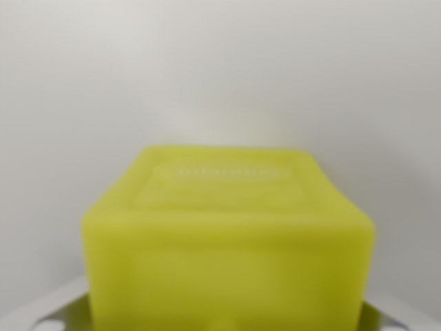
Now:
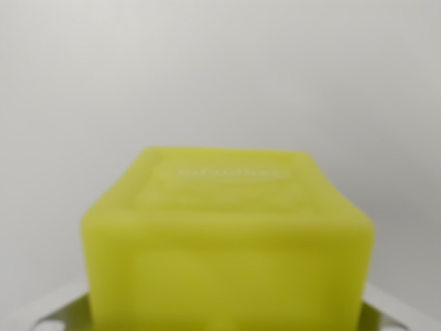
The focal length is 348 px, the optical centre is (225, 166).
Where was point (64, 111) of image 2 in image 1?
out of view
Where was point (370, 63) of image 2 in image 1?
out of view
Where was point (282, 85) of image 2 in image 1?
[379, 114]
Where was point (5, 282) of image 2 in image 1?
out of view
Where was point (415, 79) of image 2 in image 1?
out of view
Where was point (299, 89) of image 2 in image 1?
[425, 126]
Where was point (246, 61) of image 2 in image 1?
[282, 48]
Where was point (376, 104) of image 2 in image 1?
out of view
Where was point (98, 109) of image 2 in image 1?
out of view
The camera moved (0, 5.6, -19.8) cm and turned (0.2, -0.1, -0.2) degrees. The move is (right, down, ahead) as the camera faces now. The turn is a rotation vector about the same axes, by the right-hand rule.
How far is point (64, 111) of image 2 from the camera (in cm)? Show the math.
Match in image 1: out of view, so can't triangulate
Depth ≈ 32.1 cm
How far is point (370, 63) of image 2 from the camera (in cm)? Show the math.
Match in image 1: out of view, so can't triangulate
Depth ≈ 30.6 cm
